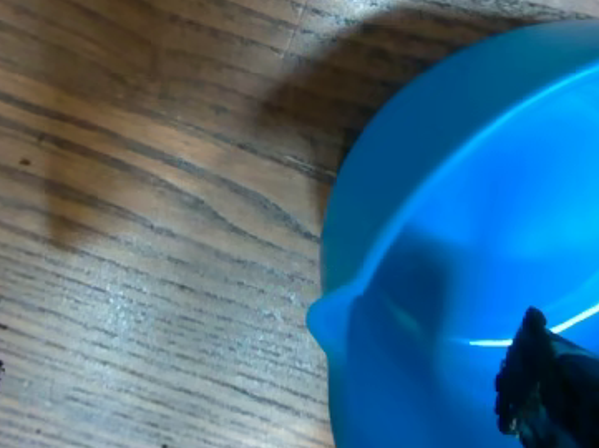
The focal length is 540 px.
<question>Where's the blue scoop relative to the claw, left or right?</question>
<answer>Right</answer>
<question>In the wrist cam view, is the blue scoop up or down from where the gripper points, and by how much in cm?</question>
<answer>Up by 2.1 cm</answer>
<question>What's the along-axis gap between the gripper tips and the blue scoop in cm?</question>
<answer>Approx. 2.2 cm</answer>
